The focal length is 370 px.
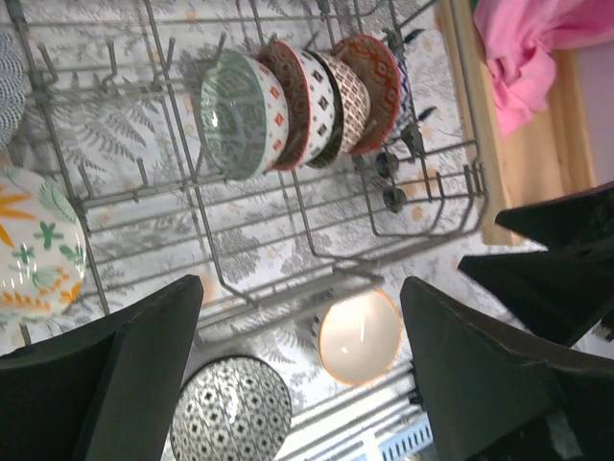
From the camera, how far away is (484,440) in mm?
82

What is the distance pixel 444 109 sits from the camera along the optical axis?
1.837 ft

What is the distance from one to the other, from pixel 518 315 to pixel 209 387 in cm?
26.1

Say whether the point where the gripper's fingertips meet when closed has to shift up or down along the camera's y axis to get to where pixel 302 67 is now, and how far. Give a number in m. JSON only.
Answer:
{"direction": "up", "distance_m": 0.156}

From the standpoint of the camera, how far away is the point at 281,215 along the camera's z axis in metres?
0.45

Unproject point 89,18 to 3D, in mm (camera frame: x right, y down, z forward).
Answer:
(-219, -216, 367)

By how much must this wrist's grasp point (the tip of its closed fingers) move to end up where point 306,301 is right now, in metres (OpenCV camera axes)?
(0.000, 0.062, 0.310)

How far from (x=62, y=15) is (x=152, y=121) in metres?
0.12

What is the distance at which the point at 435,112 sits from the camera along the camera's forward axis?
552mm

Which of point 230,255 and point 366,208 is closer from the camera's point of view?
point 230,255

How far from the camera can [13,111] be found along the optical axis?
262mm

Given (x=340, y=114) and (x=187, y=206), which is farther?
(x=187, y=206)

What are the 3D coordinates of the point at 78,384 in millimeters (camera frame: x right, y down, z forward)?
(-44, 28, 70)

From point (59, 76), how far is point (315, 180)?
286mm

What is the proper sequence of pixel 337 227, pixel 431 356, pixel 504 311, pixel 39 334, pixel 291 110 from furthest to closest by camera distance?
pixel 504 311
pixel 337 227
pixel 39 334
pixel 291 110
pixel 431 356

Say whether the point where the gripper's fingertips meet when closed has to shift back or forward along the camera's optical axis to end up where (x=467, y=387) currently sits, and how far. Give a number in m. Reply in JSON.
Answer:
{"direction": "back", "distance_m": 0.060}

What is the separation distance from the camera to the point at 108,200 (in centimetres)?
37.1

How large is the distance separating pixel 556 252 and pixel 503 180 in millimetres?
364

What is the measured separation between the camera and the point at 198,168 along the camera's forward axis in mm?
408

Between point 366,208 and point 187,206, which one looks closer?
point 187,206

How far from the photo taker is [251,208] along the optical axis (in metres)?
0.43

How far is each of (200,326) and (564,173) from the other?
2.177 feet

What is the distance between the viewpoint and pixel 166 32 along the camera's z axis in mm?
396

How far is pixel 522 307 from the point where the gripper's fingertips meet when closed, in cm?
16.8

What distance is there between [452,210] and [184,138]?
39.3 centimetres

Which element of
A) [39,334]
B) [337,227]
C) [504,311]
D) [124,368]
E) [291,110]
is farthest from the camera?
[504,311]

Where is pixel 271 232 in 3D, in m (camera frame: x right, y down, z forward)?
(-0.045, -0.003, 0.442)
